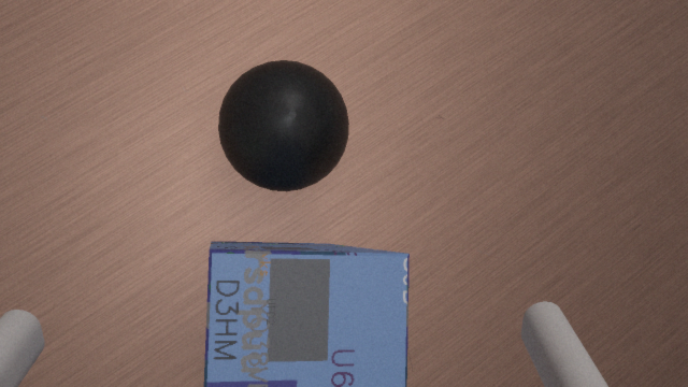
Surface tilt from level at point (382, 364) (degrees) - 0 deg
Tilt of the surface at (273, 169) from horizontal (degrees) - 50 deg
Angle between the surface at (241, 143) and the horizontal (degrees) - 51 deg
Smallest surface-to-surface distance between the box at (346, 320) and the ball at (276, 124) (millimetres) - 23 mm
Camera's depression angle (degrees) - 77 deg
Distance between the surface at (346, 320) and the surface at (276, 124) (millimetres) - 97 mm
